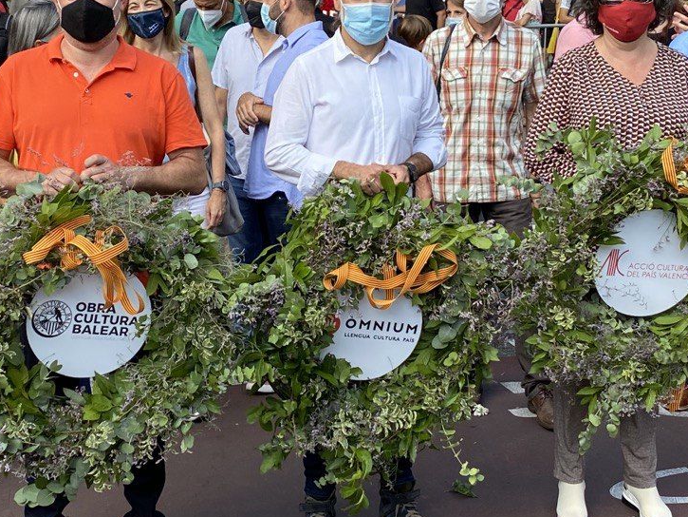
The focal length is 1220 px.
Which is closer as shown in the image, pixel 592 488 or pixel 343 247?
pixel 343 247

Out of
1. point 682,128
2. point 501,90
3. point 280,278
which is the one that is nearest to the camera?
point 280,278

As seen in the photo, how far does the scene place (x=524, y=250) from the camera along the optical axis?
14.1ft

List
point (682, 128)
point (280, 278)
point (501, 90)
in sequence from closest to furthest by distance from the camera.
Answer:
point (280, 278), point (682, 128), point (501, 90)

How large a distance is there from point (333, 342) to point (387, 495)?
0.85 metres

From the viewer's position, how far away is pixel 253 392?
4186 millimetres

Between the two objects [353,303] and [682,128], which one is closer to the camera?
[353,303]

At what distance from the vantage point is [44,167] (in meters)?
4.18

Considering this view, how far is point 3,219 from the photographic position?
3826 millimetres

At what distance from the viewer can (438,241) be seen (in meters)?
4.10

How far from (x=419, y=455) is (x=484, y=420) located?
587mm

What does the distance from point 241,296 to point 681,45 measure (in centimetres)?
298

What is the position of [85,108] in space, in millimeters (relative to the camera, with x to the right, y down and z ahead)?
(-894, -518, 4193)

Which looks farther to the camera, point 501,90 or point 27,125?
point 501,90

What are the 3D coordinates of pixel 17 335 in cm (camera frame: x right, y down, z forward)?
(-107, 25, 397)

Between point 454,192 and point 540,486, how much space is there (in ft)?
4.92

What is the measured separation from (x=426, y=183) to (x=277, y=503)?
147 centimetres

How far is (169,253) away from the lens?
3937 mm

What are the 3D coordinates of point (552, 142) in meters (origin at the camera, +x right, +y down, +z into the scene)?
(0.82, -0.45, 4.79)

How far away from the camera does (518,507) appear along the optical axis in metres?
5.08

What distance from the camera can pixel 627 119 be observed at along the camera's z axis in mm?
4883

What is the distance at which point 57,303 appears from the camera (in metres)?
3.96

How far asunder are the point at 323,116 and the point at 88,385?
134cm
